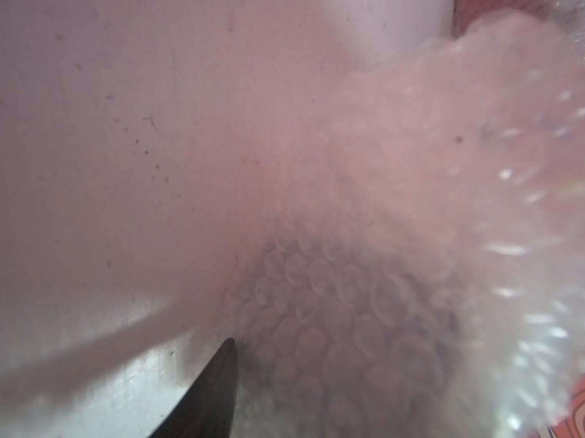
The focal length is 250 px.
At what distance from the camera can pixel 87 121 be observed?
2.63 inches

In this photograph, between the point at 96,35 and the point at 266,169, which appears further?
the point at 266,169

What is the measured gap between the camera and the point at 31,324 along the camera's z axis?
0.070 m

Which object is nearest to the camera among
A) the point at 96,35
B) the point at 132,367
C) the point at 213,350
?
the point at 96,35

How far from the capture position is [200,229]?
96 millimetres

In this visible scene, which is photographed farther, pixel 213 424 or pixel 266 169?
pixel 266 169

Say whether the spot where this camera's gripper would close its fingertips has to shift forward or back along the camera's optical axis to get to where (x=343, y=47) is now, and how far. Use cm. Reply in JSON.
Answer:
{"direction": "forward", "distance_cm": 2.8}

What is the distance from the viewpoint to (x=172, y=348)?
99 mm

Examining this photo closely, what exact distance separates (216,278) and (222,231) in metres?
0.019

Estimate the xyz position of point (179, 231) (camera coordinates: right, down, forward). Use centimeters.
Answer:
(-4.1, 0.4, 9.1)

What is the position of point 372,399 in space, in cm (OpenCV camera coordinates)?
(2.0, 4.3, 6.2)

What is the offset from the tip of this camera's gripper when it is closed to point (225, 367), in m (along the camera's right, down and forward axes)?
(-0.024, -0.005, -0.016)

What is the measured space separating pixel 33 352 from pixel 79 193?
0.044 m

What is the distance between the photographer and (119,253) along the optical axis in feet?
0.261

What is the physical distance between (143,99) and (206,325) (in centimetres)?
8.4

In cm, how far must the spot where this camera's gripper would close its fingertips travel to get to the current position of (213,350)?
4.1

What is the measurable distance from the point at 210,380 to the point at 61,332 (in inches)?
1.81

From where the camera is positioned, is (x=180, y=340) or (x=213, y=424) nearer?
(x=213, y=424)

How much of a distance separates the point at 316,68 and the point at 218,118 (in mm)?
56

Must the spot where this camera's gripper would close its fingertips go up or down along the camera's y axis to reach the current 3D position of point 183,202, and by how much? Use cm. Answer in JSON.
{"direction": "up", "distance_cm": 5.5}

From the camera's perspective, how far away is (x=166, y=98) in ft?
0.255

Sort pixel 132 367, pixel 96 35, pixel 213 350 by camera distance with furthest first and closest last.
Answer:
pixel 213 350 → pixel 132 367 → pixel 96 35

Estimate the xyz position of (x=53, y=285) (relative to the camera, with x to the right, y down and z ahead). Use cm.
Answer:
(-6.7, 1.8, 7.1)

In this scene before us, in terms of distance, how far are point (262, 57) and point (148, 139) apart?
0.174 feet

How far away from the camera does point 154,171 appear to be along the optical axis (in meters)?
0.080

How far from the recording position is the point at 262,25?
0.094 m

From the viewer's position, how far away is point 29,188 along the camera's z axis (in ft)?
0.205
